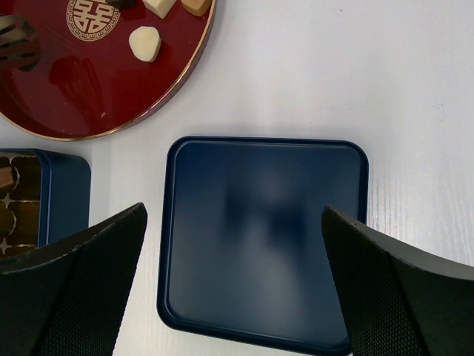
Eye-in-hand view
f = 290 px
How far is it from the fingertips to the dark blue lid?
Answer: 14.4 centimetres.
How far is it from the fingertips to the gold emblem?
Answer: 30.2 centimetres.
